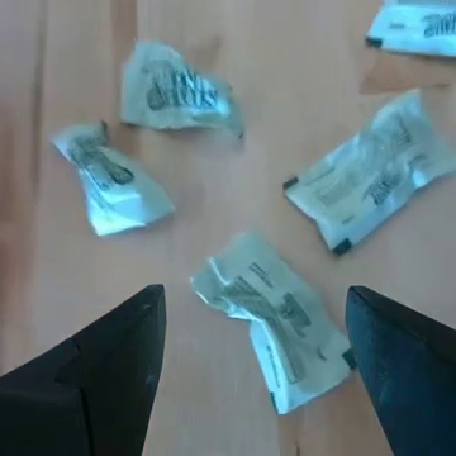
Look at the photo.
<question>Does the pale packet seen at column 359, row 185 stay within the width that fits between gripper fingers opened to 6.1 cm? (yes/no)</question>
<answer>Yes.</answer>
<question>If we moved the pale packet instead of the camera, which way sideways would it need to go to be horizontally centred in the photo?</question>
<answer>left</answer>
